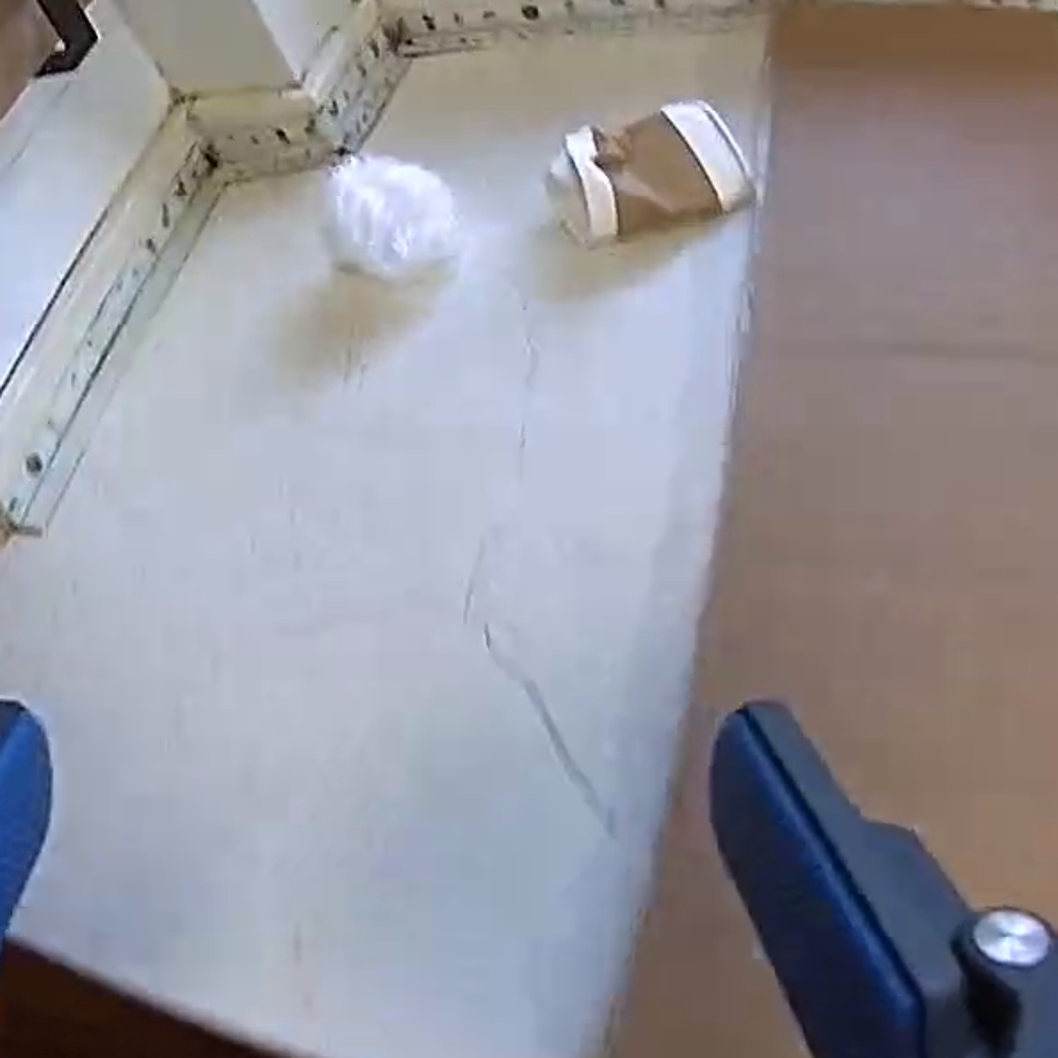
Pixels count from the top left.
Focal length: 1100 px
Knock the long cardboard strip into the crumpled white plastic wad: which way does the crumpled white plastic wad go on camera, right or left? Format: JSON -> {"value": "left"}
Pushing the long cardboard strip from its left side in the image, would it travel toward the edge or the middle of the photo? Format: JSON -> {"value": "the edge"}
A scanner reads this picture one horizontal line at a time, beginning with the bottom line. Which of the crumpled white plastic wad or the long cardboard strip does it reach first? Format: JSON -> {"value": "the long cardboard strip"}
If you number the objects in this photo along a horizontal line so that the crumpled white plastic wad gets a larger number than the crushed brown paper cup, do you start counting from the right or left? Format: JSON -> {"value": "right"}
